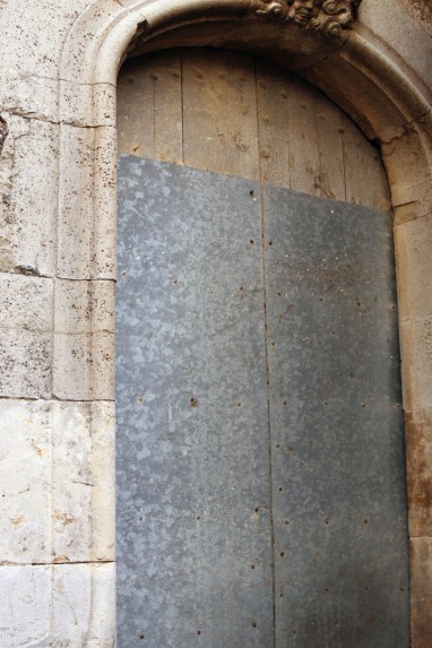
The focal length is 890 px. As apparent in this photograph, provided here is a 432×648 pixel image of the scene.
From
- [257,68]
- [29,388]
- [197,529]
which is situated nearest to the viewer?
[29,388]

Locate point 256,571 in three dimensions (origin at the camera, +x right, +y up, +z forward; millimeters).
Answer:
(149, -920, 3326)

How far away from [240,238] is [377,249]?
0.76m

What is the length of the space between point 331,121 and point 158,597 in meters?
2.16

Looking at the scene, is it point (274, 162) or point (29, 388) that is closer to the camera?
point (29, 388)

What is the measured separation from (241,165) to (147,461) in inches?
49.4

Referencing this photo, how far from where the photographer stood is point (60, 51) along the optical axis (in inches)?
116

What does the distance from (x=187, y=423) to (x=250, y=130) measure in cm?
125

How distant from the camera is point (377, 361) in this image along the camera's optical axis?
3.85 meters

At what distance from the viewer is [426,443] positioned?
378 cm

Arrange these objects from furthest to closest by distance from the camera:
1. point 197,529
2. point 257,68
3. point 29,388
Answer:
point 257,68, point 197,529, point 29,388

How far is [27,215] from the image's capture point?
109 inches

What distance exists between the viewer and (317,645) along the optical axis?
344cm

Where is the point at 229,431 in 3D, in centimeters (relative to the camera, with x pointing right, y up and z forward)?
(5, -40, 334)

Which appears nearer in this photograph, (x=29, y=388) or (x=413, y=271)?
(x=29, y=388)

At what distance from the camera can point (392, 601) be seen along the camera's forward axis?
369 cm

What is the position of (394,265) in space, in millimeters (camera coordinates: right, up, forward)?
(802, 265, 4010)

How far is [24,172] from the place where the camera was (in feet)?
9.17

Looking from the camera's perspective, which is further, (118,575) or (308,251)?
(308,251)

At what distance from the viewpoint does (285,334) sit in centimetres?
358

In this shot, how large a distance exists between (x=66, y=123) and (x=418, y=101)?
1687 millimetres

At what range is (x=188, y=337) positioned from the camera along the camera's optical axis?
330cm

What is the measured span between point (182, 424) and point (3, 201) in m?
1.03
